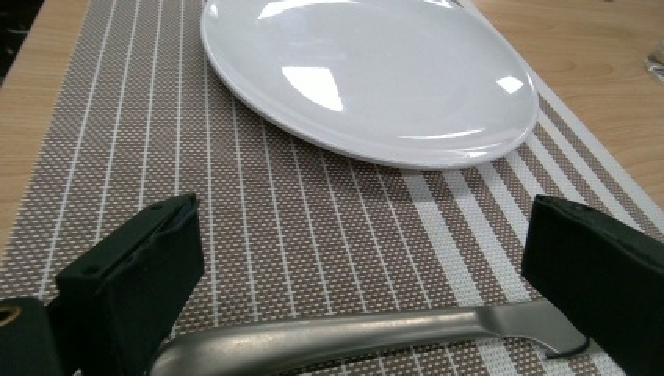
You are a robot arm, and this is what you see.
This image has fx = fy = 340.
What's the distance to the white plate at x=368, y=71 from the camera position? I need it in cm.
Depth: 20.9 cm.
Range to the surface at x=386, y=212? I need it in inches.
5.9 in or so.
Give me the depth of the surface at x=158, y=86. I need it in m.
Somewhere near 0.169 m.
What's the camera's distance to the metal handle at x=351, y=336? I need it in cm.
Roughly 11.2 cm.
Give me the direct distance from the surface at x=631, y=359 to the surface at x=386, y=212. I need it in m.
approx 0.094 m
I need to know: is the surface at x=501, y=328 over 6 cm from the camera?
yes
